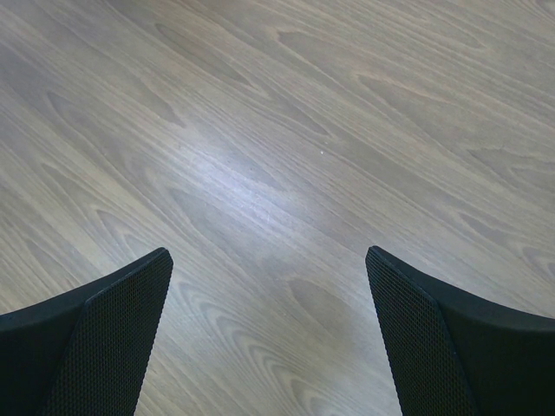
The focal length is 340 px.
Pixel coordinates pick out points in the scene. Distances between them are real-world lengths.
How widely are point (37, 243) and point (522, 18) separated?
1.850 feet

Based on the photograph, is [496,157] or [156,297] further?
[496,157]

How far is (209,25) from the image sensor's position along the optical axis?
0.405 metres

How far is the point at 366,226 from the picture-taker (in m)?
0.321

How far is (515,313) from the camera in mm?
78

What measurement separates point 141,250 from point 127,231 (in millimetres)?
27

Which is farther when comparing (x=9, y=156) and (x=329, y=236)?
(x=9, y=156)

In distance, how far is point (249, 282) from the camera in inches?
12.78

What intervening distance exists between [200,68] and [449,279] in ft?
1.121

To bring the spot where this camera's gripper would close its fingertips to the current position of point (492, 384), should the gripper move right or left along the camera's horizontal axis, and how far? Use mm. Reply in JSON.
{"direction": "right", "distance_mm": 45}

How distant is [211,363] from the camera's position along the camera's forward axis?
31.1 cm

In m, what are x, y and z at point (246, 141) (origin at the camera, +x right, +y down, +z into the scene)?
(-0.034, -0.072, 0.361)

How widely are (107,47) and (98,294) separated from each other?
0.429 metres

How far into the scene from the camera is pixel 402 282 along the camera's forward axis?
0.108m

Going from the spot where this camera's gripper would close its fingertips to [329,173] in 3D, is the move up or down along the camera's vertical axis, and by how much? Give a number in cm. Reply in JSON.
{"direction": "up", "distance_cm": 5.6}

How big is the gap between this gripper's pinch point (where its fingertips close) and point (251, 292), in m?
0.183

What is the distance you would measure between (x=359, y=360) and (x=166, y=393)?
177 millimetres

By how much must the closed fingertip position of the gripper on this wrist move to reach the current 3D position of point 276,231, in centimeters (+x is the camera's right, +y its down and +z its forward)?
(0.2, 0.1, 18.3)

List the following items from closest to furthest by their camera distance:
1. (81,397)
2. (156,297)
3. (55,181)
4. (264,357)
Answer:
1. (81,397)
2. (156,297)
3. (264,357)
4. (55,181)

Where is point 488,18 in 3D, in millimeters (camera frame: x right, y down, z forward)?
(220, -202, 356)

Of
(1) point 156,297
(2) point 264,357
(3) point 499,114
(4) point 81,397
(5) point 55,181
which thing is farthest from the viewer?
(5) point 55,181

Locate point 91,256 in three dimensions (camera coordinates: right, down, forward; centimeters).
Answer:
(-19.6, 4.7, 35.5)

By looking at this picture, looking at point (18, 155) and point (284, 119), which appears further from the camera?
point (18, 155)

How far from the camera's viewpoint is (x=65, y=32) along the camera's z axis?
436 mm

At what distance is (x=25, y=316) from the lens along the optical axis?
0.078 meters

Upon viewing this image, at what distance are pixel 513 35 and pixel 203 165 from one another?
1.136 ft

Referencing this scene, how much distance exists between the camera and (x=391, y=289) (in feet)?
0.391
